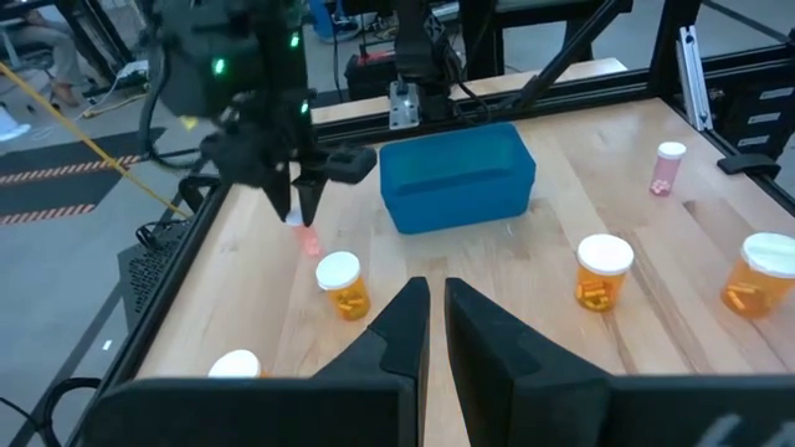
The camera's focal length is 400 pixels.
### Please estimate how far the white cap @ (605, 255) lies from the pink bottle @ (304, 231). Tell me briefly.
Roughly 0.321 metres in a straight line.

### Now find how far the small bottle @ (672, 150) is from the blue bin @ (456, 174). Tell me briefly.
About 0.245 metres, straight-line.

### How wide does the blue bin @ (456, 174) measure? Tell me briefly.
roughly 0.179 metres

### Does the white cap @ (605, 255) measure less than 0.07 metres from side to side? Reply YES or NO.
YES

### Need to know the nearer one: the white cap @ (605, 255) or the pink bottle @ (304, 231). Tell me briefly.
The nearer one is the white cap.

### I'd like the distance from the camera to the blue bin @ (456, 174). Tell me briefly.
0.469 metres, roughly.

